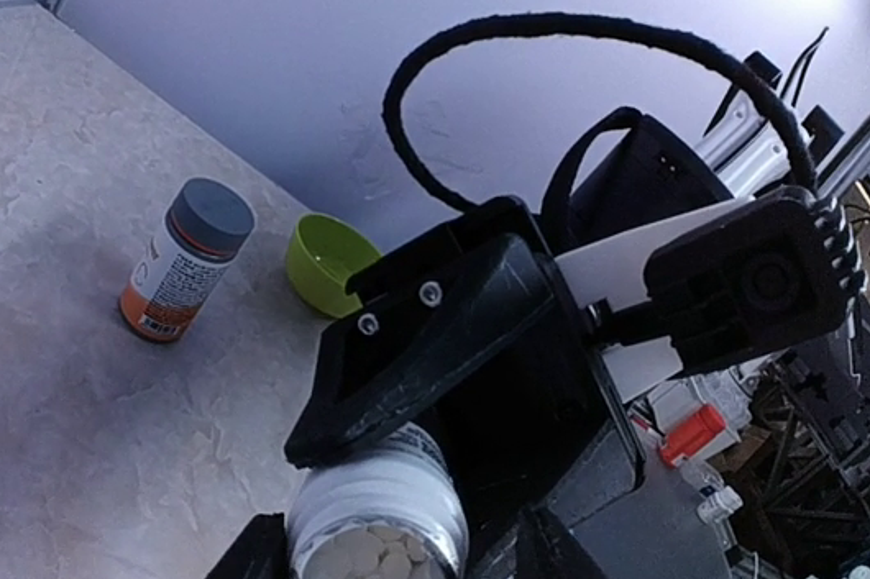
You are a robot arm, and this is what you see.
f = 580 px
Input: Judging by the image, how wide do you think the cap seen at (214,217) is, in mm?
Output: Approximately 49 mm.
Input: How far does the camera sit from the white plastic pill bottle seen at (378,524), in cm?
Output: 7.7 cm, roughly.
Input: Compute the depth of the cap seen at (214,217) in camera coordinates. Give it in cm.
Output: 33.1 cm or so.
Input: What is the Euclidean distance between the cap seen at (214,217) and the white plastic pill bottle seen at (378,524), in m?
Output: About 0.281 m.
